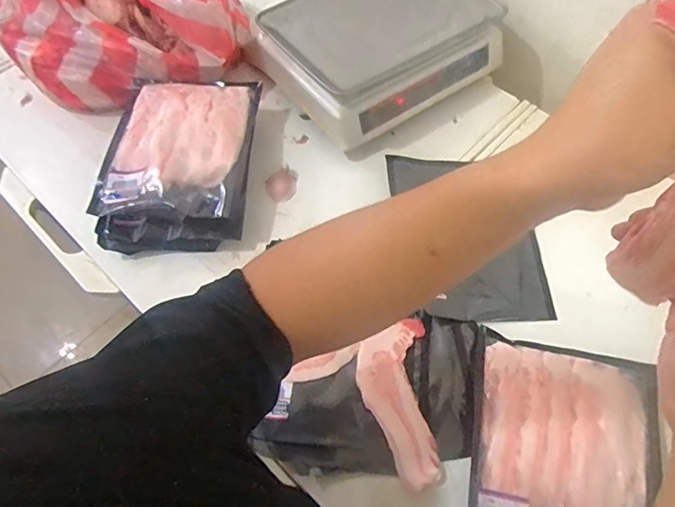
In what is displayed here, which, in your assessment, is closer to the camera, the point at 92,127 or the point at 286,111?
the point at 286,111

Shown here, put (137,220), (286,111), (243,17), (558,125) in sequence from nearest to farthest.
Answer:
(558,125) < (137,220) < (286,111) < (243,17)

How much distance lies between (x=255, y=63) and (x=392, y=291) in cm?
63.8

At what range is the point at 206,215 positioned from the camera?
1.987 feet

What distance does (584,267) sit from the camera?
0.62m

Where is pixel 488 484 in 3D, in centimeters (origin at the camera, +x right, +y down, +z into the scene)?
(14.7, 22.4, 46.1)

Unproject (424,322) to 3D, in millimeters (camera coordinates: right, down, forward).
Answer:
(105, 83, 570)

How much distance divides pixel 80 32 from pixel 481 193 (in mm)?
692

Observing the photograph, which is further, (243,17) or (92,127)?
(92,127)

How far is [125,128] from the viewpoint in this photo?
67.9 cm

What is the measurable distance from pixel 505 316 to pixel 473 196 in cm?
36.1

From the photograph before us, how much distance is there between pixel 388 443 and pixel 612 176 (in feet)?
1.22

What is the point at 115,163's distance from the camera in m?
0.65

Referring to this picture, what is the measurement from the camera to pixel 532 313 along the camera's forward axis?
22.87 inches

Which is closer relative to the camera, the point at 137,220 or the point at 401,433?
the point at 401,433

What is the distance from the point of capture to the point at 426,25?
0.71 metres

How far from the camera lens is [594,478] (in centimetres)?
45.3

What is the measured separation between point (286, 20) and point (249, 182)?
0.28 meters

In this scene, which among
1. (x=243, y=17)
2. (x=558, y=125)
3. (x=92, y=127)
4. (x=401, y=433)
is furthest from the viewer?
(x=92, y=127)

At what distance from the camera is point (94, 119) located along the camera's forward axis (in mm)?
969

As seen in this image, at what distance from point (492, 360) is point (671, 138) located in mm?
369

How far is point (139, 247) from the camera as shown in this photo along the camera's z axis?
2.002 feet

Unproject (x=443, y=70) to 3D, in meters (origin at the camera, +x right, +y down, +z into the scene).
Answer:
(0.164, -0.282, 0.723)
